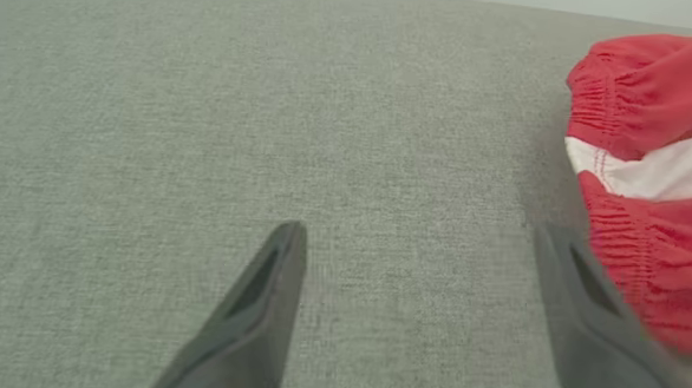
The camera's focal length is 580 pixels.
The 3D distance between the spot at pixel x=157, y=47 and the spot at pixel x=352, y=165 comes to 0.140 m.
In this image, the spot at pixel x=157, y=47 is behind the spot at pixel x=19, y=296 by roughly 0.123 m.
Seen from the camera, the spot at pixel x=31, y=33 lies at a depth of 0.327 m.
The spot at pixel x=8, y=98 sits 0.274 m from the camera.
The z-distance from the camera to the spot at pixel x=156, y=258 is 0.203 m.
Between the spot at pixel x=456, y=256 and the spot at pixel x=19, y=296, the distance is 0.146 m.
